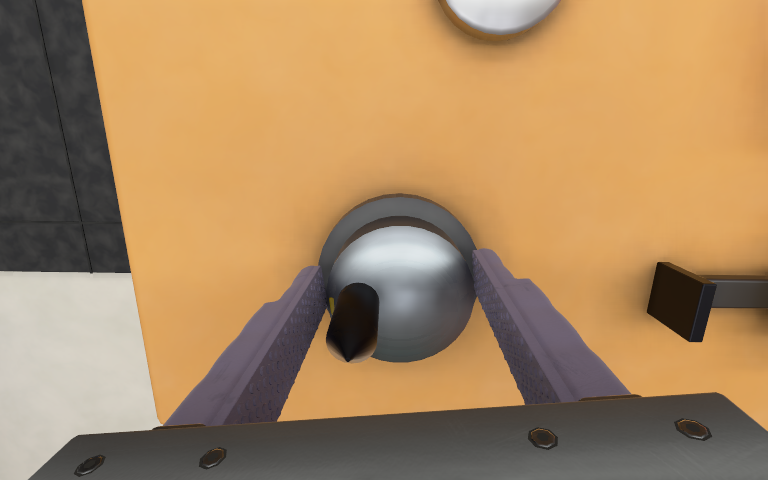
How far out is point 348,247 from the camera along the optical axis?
0.649 feet

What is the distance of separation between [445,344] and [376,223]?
7.7 centimetres

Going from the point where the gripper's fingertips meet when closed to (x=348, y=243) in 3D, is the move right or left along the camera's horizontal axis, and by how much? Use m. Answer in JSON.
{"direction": "left", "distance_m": 0.027}

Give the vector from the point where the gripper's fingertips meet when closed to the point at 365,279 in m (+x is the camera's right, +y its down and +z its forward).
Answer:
(-0.017, 0.000, -0.011)

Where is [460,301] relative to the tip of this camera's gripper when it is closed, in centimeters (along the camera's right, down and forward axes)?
(3.2, 1.1, -0.8)

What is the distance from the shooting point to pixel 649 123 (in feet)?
0.726

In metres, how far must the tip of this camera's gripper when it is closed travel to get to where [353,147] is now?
0.083

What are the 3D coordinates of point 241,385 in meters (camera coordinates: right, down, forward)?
(-0.041, 0.042, 0.109)

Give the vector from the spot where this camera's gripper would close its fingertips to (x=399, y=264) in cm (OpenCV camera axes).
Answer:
(0.0, -0.8, -1.3)

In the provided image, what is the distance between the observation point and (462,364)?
0.873ft

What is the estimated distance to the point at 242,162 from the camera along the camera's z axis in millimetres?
231

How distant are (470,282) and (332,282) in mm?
73

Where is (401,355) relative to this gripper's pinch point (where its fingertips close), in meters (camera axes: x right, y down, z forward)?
(0.002, 0.042, 0.001)

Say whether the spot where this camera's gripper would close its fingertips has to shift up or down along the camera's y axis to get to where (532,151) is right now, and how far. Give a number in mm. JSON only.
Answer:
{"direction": "up", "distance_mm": 73}

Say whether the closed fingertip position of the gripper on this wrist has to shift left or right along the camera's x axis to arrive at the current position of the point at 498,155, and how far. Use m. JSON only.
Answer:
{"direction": "right", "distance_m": 0.061}

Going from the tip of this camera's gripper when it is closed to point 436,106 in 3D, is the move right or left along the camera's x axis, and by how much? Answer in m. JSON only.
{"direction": "right", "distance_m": 0.023}

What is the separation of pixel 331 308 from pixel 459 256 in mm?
73

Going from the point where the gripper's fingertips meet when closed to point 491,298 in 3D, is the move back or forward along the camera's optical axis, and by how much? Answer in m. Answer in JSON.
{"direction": "back", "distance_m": 0.050}

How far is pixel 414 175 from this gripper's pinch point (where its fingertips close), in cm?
6.6

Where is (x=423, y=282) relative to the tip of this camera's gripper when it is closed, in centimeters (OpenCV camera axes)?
(1.3, 0.1, -1.1)
